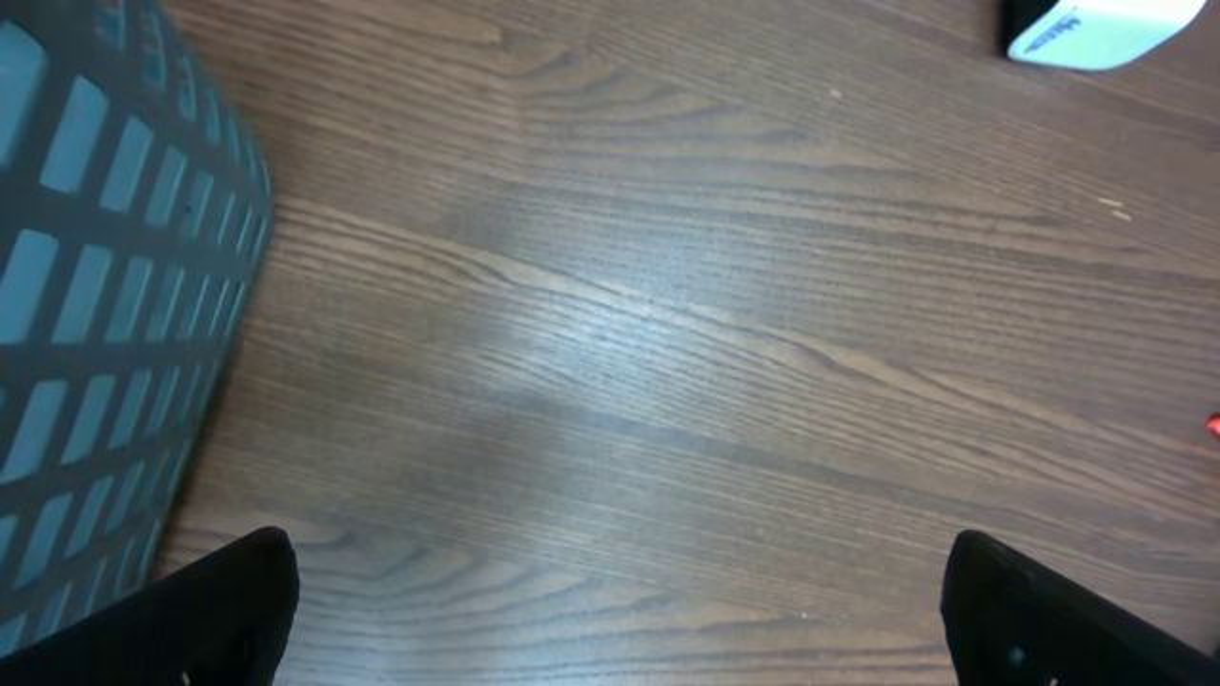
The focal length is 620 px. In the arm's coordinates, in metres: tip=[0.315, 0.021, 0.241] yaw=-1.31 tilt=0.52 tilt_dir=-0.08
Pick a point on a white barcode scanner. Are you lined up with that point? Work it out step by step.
White barcode scanner: at (1077, 35)
Spot straight below the gripper: (525, 419)
Gap right in the image: about 0.324 m
Gap up in the image: about 0.231 m
Image right, in the arm's axes = (cos(yaw), sin(yaw)) = (cos(-1.31), sin(-1.31)) = (0.258, -0.966)
Image up, in the arm's axes = (-sin(yaw), cos(yaw)) = (0.966, 0.258)
Move = gap right * image right + gap up * image up = 0.324 * (0.258, -0.966) + 0.231 * (0.966, 0.258) = (0.307, -0.253) m
Goal = tip + move = (0.315, 0.021) + (0.307, -0.253) = (0.622, -0.232) m
Distance to move = sqrt(0.307^2 + (-0.253)^2) = 0.398 m
Lined up (within 0.02 m)? 0.398 >= 0.02, so no
